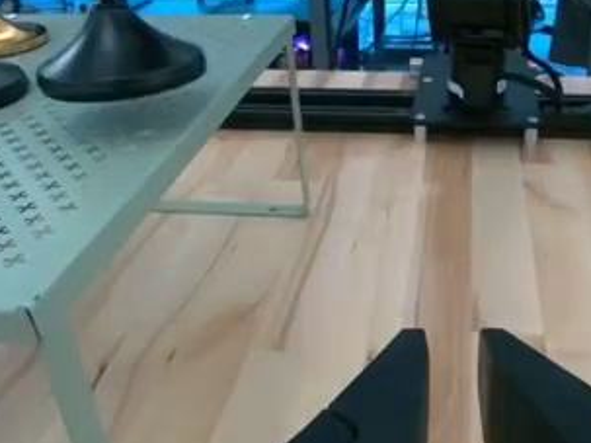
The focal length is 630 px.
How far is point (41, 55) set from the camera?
0.40 metres

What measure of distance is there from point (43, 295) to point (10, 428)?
0.21 meters

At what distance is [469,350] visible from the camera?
0.36 meters

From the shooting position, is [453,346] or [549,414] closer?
[549,414]

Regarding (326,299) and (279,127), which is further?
(279,127)

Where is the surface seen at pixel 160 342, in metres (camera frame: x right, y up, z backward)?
(-0.081, -0.075, -0.405)

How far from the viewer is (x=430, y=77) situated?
25.58 inches

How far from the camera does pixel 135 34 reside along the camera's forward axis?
1.009 feet

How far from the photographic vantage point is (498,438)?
0.281 feet

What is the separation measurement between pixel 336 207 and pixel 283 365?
0.18 metres

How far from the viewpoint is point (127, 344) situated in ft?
1.34

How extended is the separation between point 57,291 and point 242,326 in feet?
0.73

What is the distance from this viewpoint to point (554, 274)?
16.41 inches

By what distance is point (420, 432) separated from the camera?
0.07 metres

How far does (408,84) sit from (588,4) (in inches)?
63.75

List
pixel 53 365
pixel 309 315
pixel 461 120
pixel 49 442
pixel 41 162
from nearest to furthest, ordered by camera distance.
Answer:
1. pixel 53 365
2. pixel 41 162
3. pixel 49 442
4. pixel 309 315
5. pixel 461 120

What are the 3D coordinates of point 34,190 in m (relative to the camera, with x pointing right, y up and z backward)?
(-0.094, 0.011, -0.249)

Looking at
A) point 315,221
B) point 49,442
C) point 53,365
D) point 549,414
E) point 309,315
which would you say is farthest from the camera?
point 315,221

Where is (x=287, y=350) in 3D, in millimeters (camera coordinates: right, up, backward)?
(-3, -78, -384)

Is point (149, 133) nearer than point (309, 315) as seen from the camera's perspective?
Yes

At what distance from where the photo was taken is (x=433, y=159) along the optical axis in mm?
588

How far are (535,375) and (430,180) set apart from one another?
48.2cm

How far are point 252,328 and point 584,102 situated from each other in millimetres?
431
